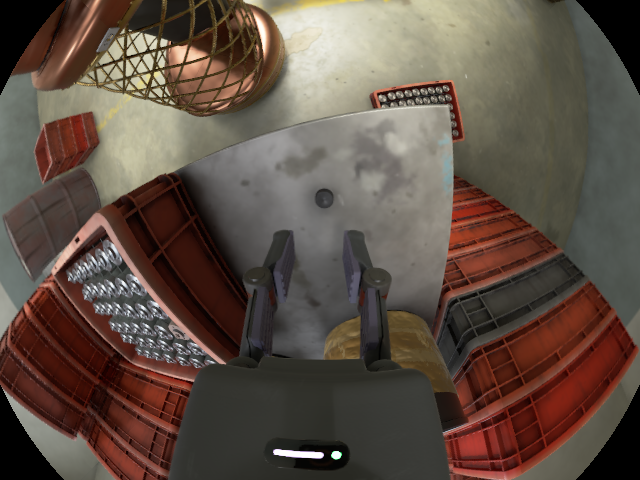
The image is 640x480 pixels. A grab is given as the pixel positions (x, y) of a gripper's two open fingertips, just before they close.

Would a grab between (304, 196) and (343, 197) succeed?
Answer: Yes

